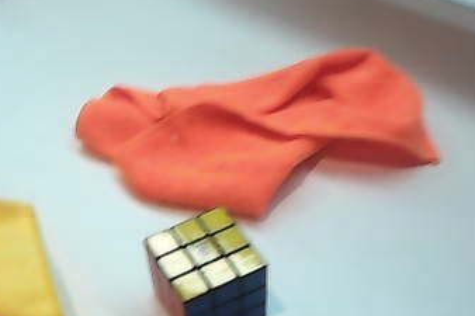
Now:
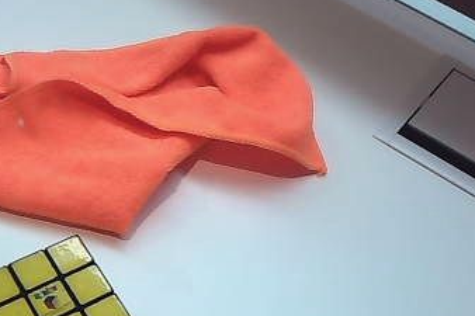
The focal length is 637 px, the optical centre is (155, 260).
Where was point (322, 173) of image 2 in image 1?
[436, 162]
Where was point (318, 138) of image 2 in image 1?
[428, 131]
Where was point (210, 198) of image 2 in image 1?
[332, 188]
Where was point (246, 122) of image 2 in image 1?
[361, 122]
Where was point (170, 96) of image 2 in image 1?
[296, 109]
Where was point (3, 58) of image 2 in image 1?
[159, 93]
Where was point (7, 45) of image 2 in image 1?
[163, 84]
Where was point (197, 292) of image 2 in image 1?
[323, 259]
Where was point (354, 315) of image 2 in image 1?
[468, 274]
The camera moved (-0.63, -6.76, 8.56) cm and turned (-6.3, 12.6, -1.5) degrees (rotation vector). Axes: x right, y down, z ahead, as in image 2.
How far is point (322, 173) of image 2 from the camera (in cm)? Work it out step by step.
In image 1: (436, 162)
Lens distortion: small
Without the rotation = (436, 162) rotated by (6.3, -12.6, 1.5) degrees = (288, 103)
Shift in y = 103 - 173 = -70 px
Pixels from centre = 103 - 260 = -157 px
Depth = (focal length * move down - pixels from centre * move ahead) / shift = (637 * (-6.76) - (-157) * 8.56) / (-70) = (-4306.12 - (-1343.92)) / (-70) = -2962.2 / (-70) = 42.3 cm
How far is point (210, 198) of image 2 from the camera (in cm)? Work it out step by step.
In image 1: (332, 188)
Lens distortion: small
Without the rotation = (332, 188) rotated by (6.3, -12.6, 1.5) degrees = (192, 122)
Shift in y = 122 - 198 = -76 px
Pixels from centre = 122 - 260 = -138 px
Depth = (focal length * move down - pixels from centre * move ahead) / shift = (637 * (-6.76) - (-138) * 8.56) / (-76) = (-4306.12 - (-1181.28)) / (-76) = -3124.84 / (-76) = 41.1 cm
